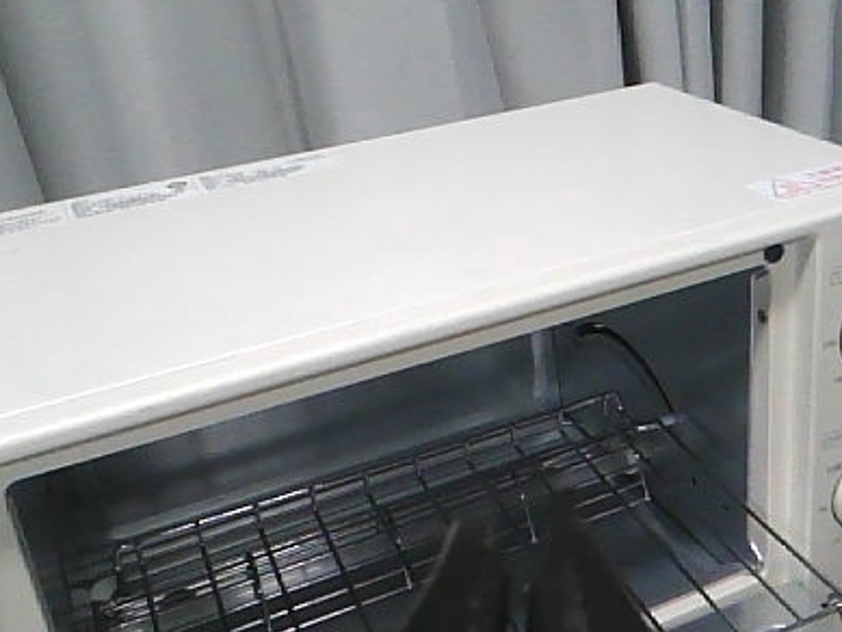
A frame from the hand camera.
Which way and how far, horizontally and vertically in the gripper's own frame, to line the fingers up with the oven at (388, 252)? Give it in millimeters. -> left: 41; down: 43
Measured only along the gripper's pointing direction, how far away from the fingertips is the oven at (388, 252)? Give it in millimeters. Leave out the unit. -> 253
